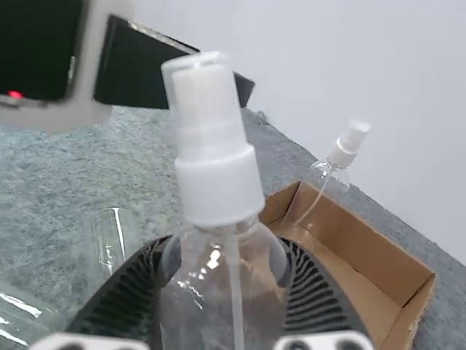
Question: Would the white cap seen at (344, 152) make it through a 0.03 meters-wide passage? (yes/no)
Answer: Yes

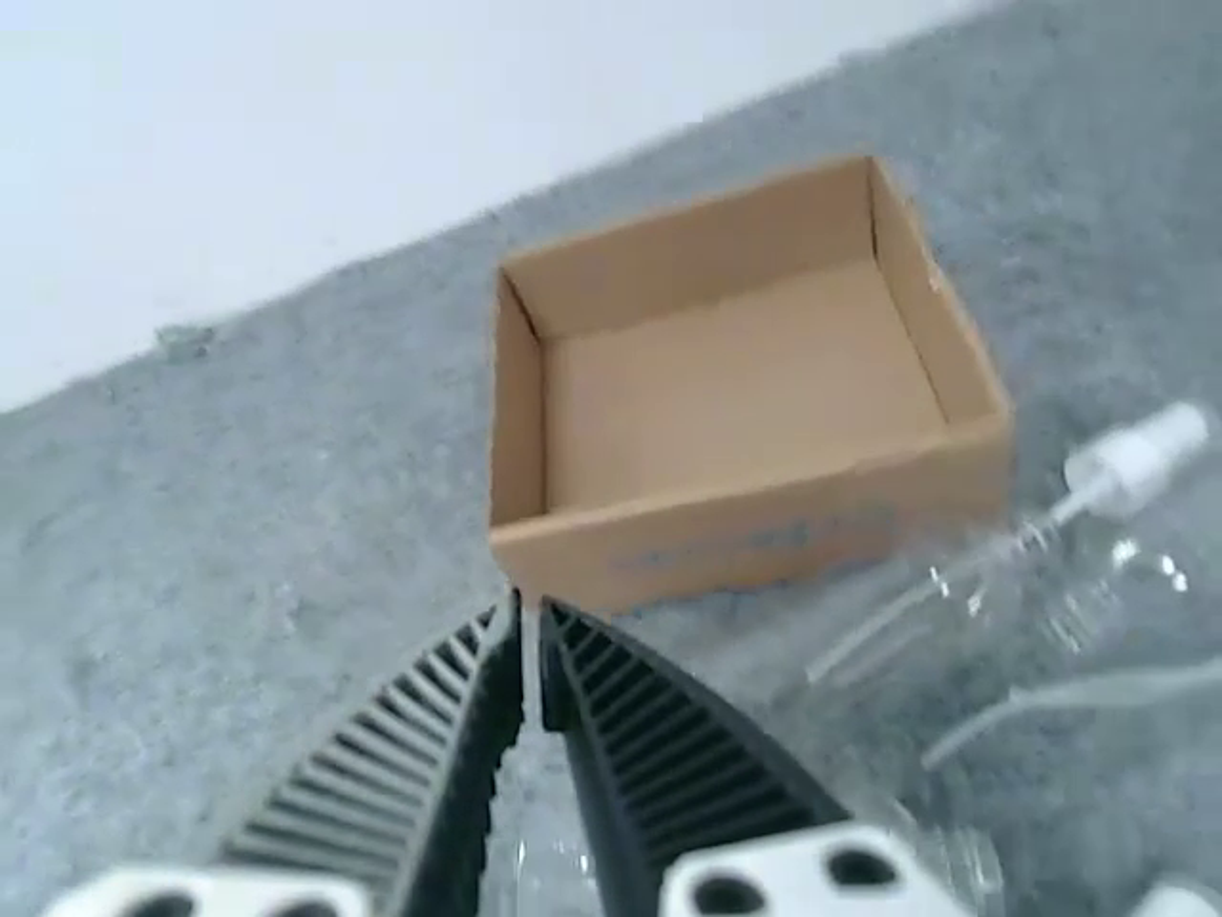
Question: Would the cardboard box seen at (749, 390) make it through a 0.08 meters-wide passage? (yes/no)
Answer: No

